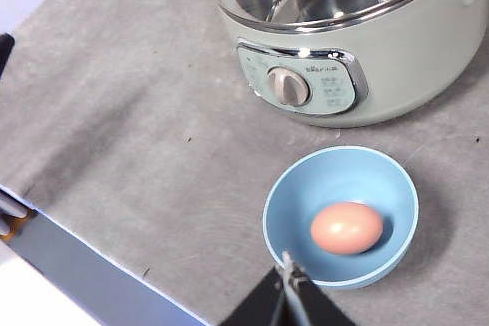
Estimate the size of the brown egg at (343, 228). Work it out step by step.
Actual size: about 5.8 cm
Edges: (311, 228), (383, 228)
Apparent size = 383 - 311 = 72 px
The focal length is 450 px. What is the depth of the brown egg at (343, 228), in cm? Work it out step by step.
Depth = focal length * actual size / apparent size = 450 * 5.8 / 72 = 36.2 cm
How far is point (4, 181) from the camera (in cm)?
57.2
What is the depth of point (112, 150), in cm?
54.2
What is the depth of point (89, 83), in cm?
62.6
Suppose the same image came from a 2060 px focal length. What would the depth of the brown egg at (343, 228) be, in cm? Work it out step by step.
Depth = focal length * actual size / apparent size = 2060 * 5.8 / 72 = 165.9 cm
